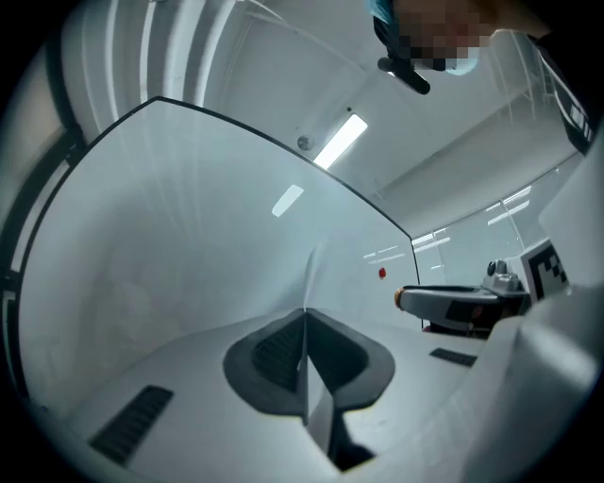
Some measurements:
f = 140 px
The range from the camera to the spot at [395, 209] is 208.1cm.
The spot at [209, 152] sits 23.2cm from the camera.
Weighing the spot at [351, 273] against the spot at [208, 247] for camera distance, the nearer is the spot at [208, 247].
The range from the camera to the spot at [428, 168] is 166.3cm.
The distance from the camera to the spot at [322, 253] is 29.9cm.
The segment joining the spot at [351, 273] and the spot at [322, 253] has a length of 9.5cm.
